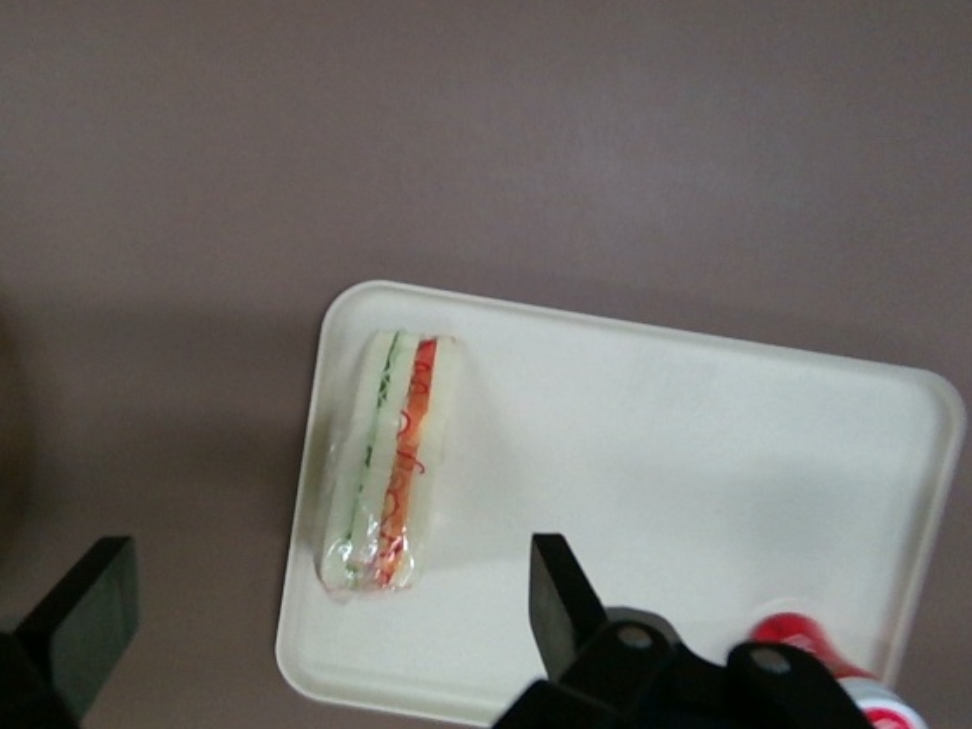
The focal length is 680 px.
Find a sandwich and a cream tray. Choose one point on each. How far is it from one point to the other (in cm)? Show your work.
Sandwich: pixel (392, 460), depth ≈ 40.2 cm
Cream tray: pixel (677, 453), depth ≈ 40.7 cm
Offset across the image ≈ 17.2 cm
Depth offset = 40.7 − 40.2 = 0.5 cm
Straight-line distance = √(offset across the image² + depth offset²) = √(17.2² + 0.5²) = 17.2 cm
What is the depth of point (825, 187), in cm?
38.9
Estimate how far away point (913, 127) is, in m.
0.384
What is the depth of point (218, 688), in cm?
43.0
